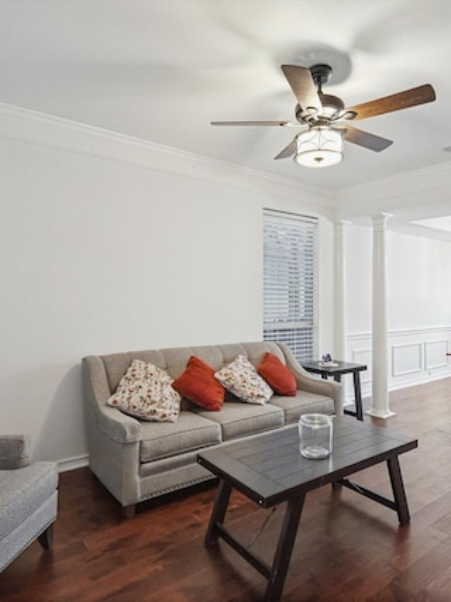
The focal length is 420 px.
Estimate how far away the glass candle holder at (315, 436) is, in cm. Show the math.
Edge pixels: (315, 413), (315, 459)
True size ≈ 26.0 cm
Apparent size = 459 − 413 = 46 px
Distance from the camera = focal length × true size / apparent size = 420 × 26.0 / 46 = 237.4 cm
